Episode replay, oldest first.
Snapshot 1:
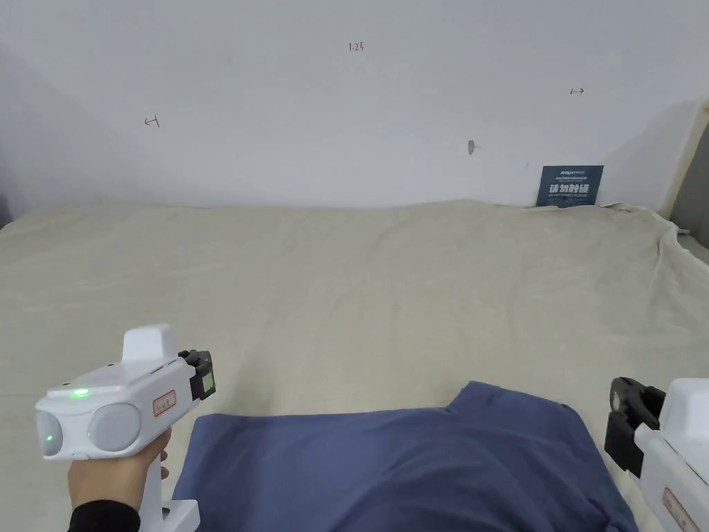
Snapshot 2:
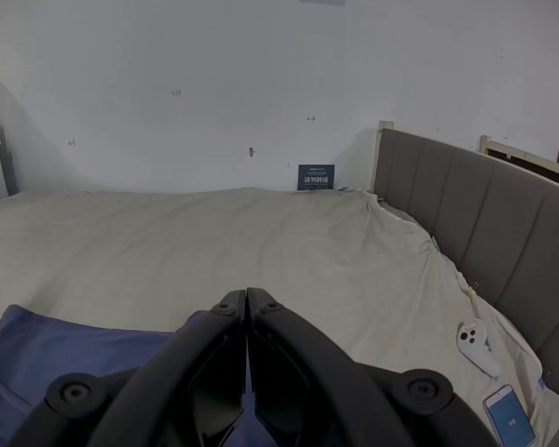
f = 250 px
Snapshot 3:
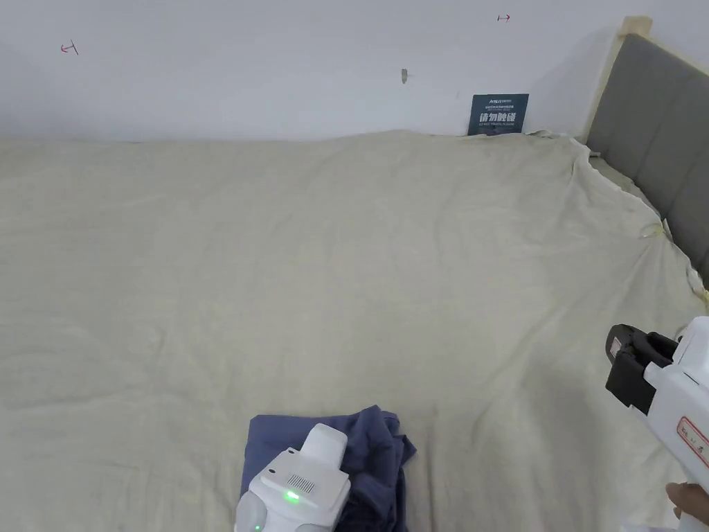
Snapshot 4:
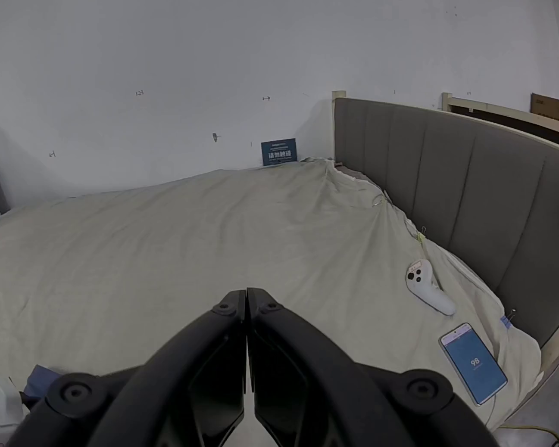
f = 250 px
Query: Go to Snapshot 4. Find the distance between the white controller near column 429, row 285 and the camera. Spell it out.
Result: forty-one centimetres
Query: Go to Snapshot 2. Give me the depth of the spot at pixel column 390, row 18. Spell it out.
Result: eighty-two centimetres
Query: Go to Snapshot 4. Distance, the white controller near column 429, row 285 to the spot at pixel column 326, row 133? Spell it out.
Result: ninety-nine centimetres
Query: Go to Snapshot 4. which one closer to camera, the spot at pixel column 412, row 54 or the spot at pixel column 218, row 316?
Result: the spot at pixel column 218, row 316
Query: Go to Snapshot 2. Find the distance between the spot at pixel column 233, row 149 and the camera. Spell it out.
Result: one hundred five centimetres
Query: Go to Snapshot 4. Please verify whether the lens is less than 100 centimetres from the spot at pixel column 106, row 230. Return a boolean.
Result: true
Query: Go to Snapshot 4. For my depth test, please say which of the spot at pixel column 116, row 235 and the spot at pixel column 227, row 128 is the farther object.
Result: the spot at pixel column 227, row 128
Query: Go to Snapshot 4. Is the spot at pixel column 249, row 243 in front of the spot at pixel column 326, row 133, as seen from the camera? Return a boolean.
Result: true
